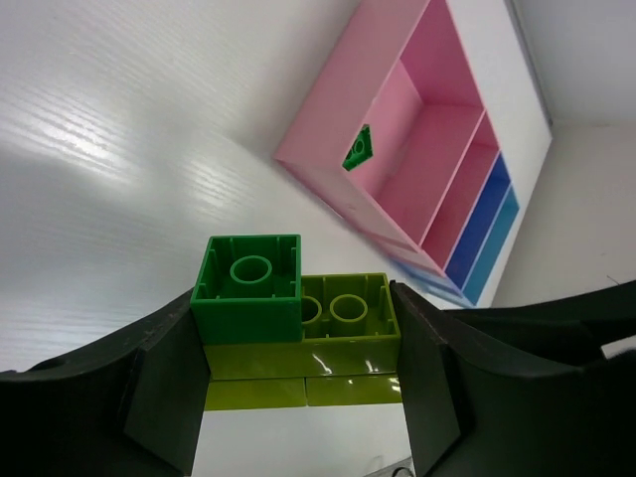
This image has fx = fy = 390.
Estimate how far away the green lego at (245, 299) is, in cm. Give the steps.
Physical size ≈ 3.7 cm
Edge pixels: (244, 237), (247, 342)
Apparent size = √((247 − 244)² + (342 − 237)²) = 105 px
Depth = focal length × physical size / apparent size = 390 × 3.7 / 105 = 13.7 cm
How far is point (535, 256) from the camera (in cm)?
83.3
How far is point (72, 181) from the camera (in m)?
0.212
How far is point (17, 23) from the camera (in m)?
0.180
